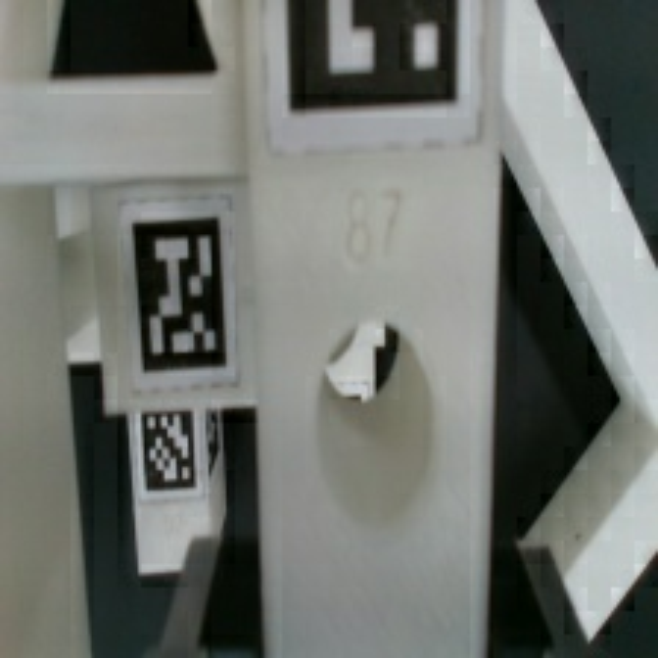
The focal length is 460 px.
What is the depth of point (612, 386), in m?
0.211
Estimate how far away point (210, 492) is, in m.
0.209
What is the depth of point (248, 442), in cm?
21.7
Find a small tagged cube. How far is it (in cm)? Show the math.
Location: (180, 283)
Edge pixels: (130, 297), (232, 290)
Apparent size = sqrt((232 - 130)^2 + (297 - 290)^2) = 102 px
Actual size ≈ 2.7 cm
Depth = focal length * actual size / apparent size = 460 * 2.7 / 102 = 12.2 cm
